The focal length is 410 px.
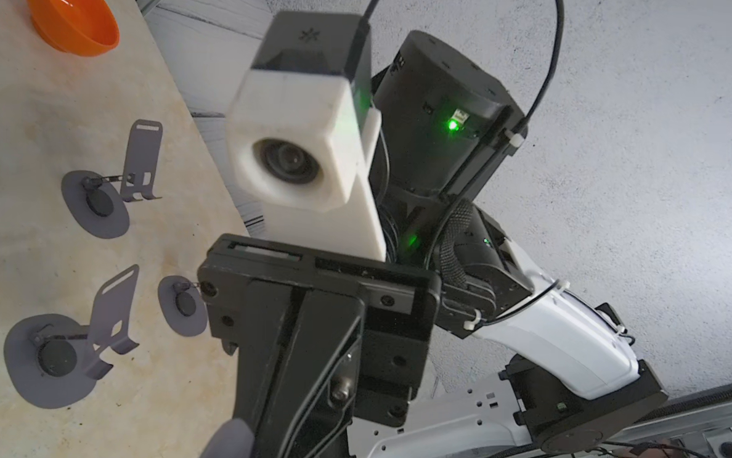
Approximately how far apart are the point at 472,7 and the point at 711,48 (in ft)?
1.011

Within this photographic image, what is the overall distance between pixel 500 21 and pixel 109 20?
55.4 cm

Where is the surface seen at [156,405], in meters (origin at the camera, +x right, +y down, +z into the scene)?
(-0.235, 0.186, 0.419)

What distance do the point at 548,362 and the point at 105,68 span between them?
2.165ft

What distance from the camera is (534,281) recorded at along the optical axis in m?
0.298

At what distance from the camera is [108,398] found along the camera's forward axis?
36.9cm

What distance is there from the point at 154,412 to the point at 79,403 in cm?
8.9

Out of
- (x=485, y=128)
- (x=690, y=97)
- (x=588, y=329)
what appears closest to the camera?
(x=485, y=128)

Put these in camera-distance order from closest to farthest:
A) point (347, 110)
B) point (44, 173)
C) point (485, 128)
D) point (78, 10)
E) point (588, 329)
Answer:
point (347, 110), point (485, 128), point (588, 329), point (44, 173), point (78, 10)

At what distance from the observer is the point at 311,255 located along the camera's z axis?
0.546ft

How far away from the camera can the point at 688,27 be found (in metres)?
0.648

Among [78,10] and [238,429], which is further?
[78,10]

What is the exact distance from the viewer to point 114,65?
0.606 metres

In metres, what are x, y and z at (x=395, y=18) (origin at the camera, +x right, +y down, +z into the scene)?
(0.040, -0.308, 0.714)

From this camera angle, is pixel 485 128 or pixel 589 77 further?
pixel 589 77

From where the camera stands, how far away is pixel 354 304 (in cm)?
14.7

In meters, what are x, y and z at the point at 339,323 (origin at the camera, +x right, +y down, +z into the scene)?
(-0.010, 0.032, 0.142)

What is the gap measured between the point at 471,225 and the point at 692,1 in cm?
58.5

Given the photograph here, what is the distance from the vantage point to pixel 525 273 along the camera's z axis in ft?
0.956

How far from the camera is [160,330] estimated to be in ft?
1.542

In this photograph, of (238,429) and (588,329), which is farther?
(588,329)

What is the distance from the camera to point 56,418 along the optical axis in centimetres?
31.4

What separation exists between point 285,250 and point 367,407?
0.073 m
